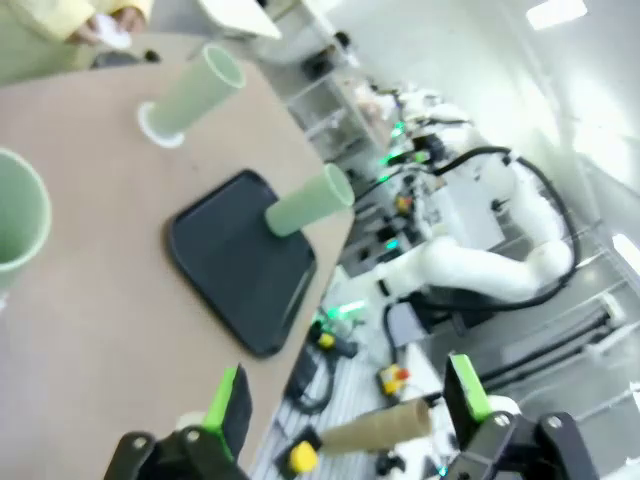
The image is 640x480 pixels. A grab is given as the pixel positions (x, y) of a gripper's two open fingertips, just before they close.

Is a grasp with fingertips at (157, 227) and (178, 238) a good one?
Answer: Yes

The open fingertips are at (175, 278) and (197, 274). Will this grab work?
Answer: Yes

